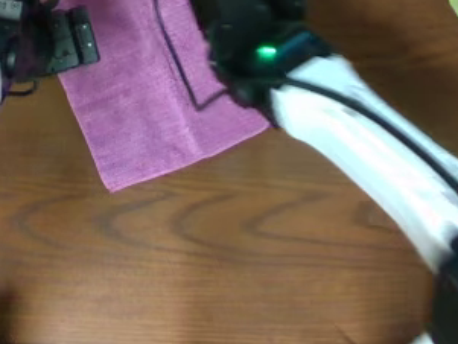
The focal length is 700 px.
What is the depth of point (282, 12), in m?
0.73
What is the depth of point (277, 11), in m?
0.73
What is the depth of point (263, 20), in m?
0.62
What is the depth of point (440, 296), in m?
0.44
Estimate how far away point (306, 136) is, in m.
0.56
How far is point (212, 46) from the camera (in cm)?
64.1
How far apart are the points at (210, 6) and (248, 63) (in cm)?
7.4
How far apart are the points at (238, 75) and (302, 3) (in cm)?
19.8
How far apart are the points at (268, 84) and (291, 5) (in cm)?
19.5
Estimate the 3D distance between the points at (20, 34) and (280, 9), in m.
0.27
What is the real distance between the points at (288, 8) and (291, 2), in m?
0.008
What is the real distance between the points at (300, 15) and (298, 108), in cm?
23.3
